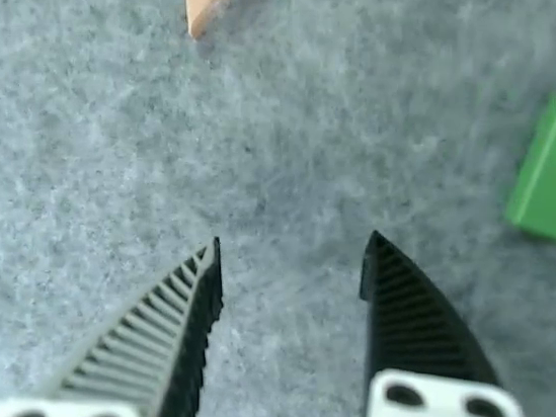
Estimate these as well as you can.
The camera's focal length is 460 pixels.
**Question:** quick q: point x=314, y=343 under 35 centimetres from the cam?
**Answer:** Yep

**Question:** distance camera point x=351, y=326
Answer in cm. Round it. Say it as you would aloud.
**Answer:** Fourteen centimetres

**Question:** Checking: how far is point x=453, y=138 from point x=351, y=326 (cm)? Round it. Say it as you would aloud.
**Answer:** Six centimetres

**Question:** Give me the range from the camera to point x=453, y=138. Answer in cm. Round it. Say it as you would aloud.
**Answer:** Thirteen centimetres

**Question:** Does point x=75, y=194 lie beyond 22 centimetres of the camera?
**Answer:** Nope

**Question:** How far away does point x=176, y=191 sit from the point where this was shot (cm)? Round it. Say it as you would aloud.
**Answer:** Fourteen centimetres

